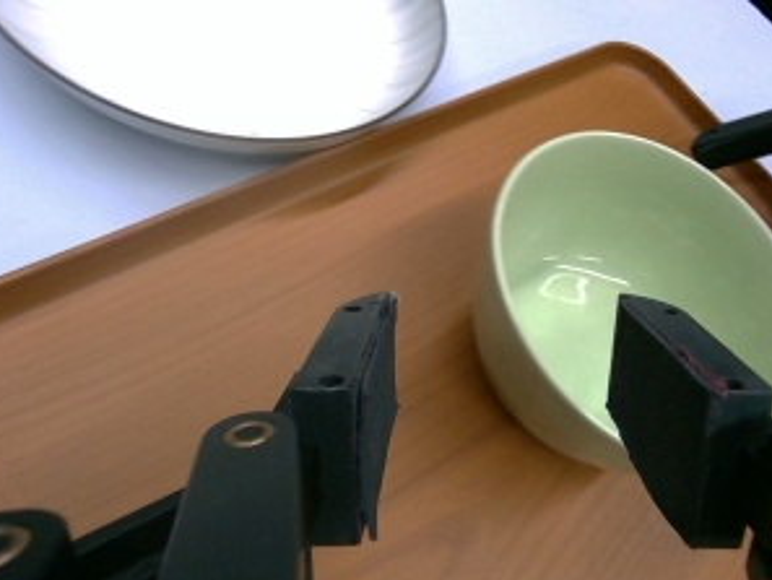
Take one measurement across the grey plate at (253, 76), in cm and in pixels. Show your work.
Real span: about 13.7 cm
Edge pixels: (53, 76), (430, 76)
Apparent span = 430 - 53 = 377 px
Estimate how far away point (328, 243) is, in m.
0.219
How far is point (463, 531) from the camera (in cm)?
18.9
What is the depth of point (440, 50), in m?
0.249
